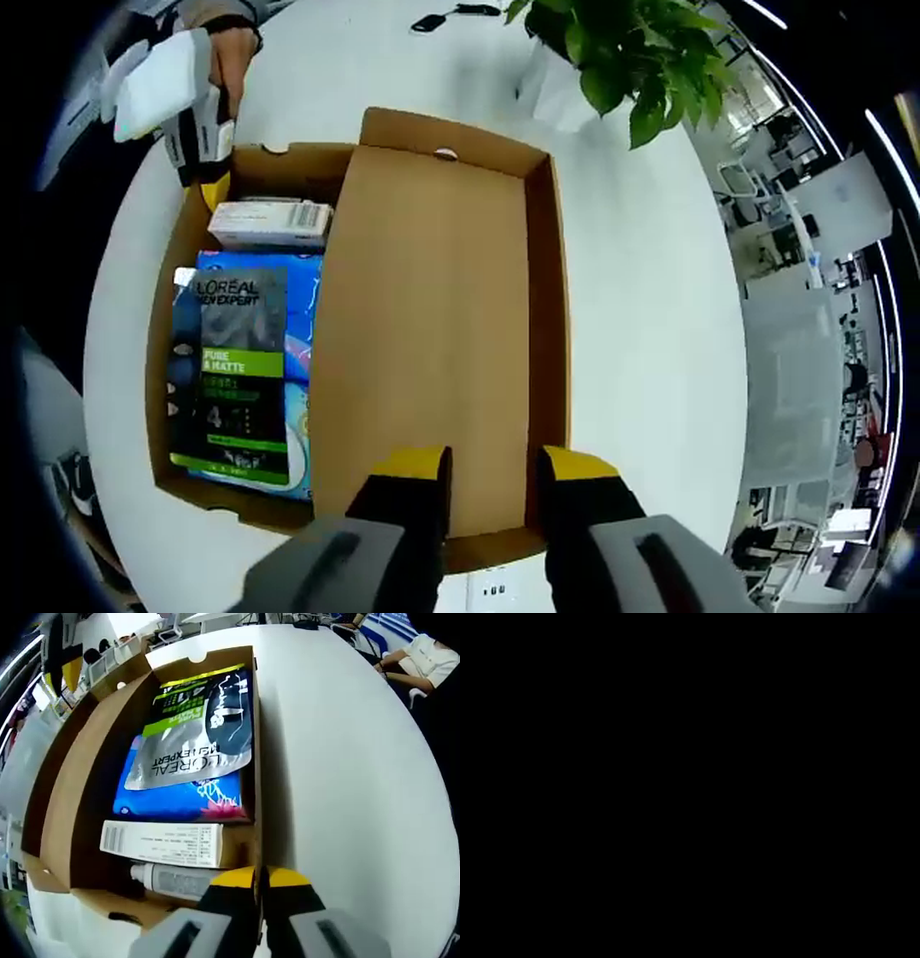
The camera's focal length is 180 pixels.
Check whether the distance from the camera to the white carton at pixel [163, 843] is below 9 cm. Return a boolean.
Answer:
false
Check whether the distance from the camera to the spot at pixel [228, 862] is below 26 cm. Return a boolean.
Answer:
true
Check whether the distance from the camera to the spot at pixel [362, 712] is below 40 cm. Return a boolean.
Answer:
true
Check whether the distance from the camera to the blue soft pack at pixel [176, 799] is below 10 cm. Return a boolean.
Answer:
false
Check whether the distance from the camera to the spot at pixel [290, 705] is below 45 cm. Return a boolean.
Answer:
true
